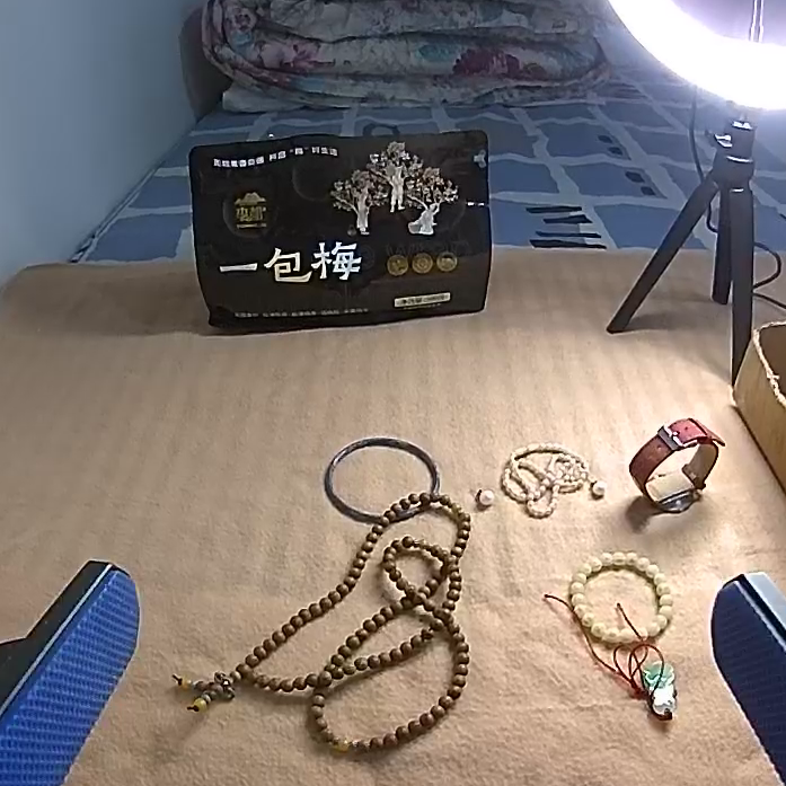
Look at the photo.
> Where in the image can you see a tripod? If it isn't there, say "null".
<736, 210>
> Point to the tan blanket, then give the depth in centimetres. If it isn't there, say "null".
<191, 455>, 44.6cm
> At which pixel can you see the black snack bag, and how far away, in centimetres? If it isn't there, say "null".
<343, 240>, 54.0cm
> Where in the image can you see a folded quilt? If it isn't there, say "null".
<405, 15>
